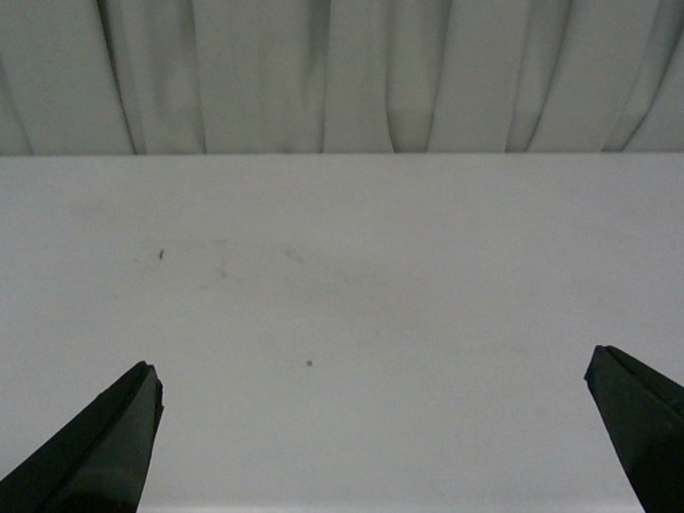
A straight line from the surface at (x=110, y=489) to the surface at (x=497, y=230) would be 51.6 cm long.
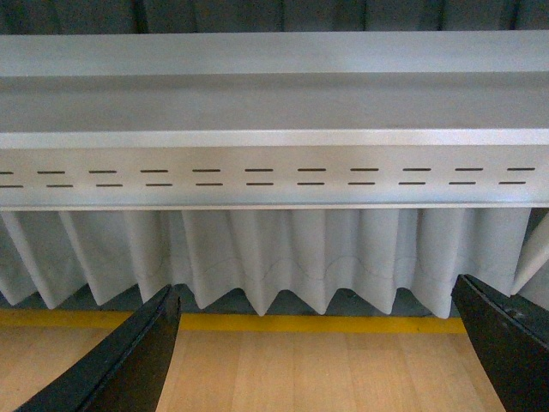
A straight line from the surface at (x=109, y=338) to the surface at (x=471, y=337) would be 9.2 cm long.
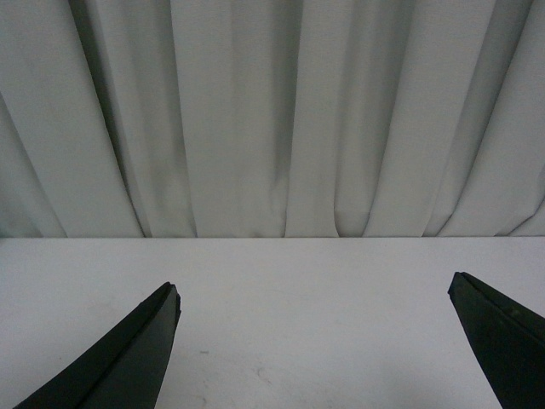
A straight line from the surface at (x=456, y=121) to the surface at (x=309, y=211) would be 23.3 cm long.
